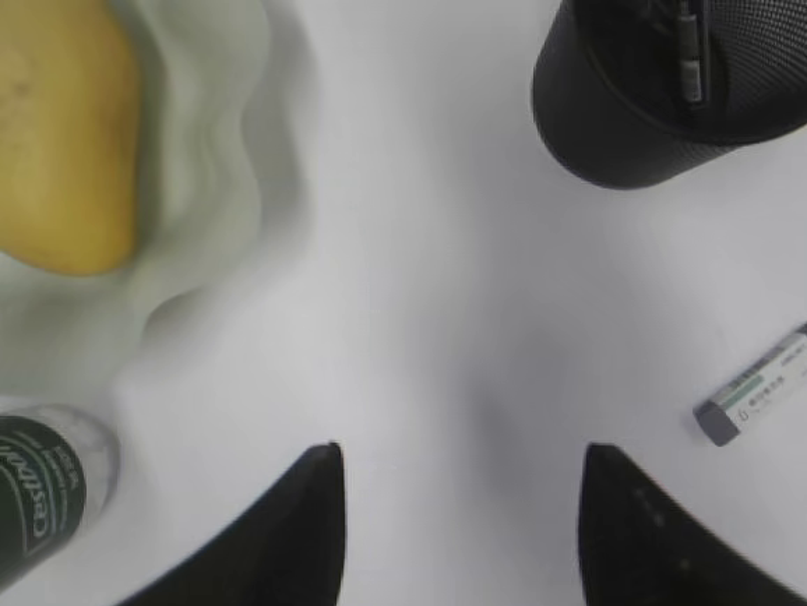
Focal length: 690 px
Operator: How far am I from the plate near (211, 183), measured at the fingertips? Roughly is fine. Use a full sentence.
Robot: The distance separating the plate near (211, 183) from the fingertips is 17 centimetres.
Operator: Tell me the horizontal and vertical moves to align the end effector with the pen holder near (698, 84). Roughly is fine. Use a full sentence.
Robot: To point right at the pen holder near (698, 84), I need to shift 9 centimetres right and 6 centimetres up.
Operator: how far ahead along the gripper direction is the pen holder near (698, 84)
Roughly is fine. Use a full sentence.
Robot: The remaining forward travel before the fingers are even with the pen holder near (698, 84) is 16 centimetres.
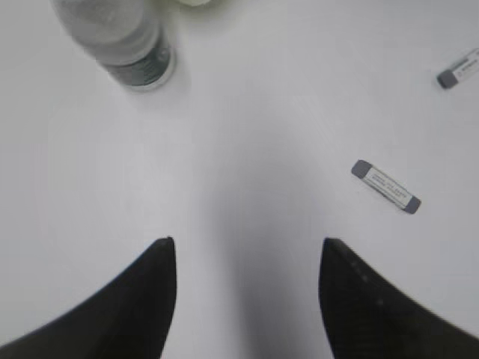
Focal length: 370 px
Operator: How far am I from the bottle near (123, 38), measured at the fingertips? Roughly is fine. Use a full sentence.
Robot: The distance separating the bottle near (123, 38) from the fingertips is 17 centimetres.
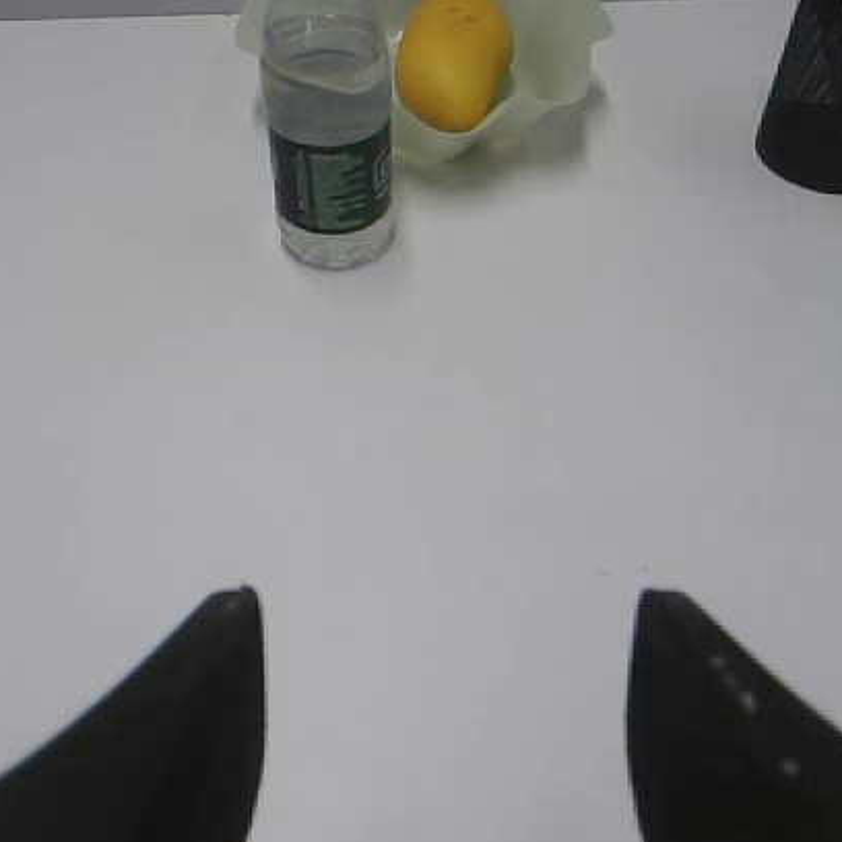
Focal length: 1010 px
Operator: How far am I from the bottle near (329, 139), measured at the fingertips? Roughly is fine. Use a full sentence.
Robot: The distance separating the bottle near (329, 139) from the fingertips is 37 centimetres.
